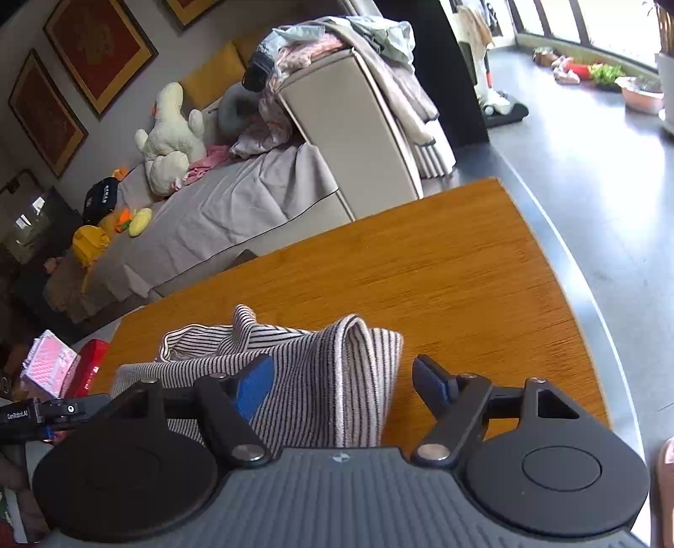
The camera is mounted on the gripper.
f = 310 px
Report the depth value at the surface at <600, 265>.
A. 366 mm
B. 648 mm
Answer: B.
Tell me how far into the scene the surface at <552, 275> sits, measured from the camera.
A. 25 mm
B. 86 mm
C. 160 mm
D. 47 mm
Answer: C.
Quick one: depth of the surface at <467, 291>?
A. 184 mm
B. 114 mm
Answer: A.
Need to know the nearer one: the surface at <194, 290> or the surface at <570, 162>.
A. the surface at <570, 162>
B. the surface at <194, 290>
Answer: B.
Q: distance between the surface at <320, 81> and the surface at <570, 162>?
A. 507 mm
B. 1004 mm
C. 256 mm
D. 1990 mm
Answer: B.
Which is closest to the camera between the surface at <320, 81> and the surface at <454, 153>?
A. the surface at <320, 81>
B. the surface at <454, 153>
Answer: A.
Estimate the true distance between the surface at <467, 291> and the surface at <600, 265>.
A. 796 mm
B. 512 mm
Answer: A.
